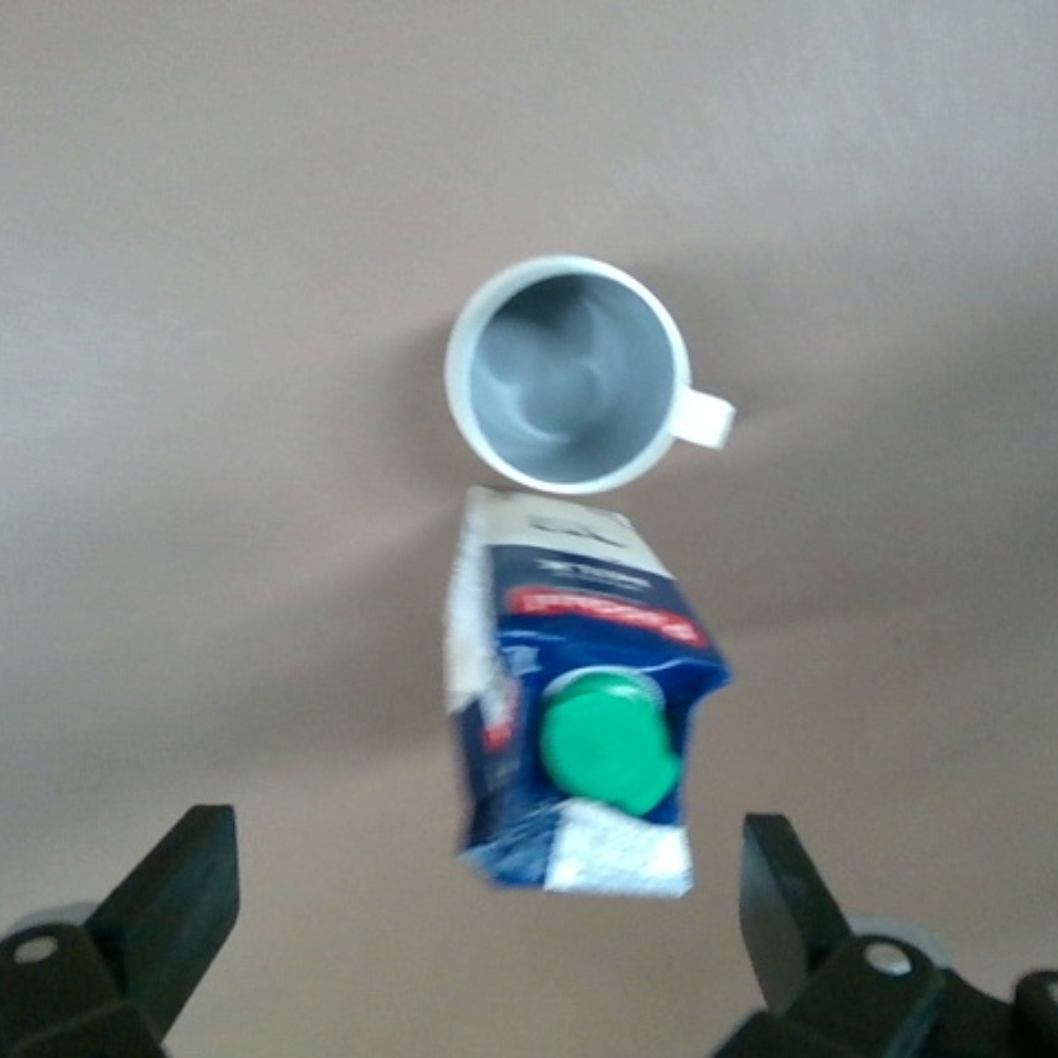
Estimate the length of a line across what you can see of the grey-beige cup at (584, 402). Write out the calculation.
True span ~ 9.1 cm
Opposite edges: (496, 274), (636, 476)
Span in the image = sqrt((636 - 496)**2 + (476 - 274)**2) = 246 px
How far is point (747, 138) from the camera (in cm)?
37.8
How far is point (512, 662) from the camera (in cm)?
23.1
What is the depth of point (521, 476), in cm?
30.8
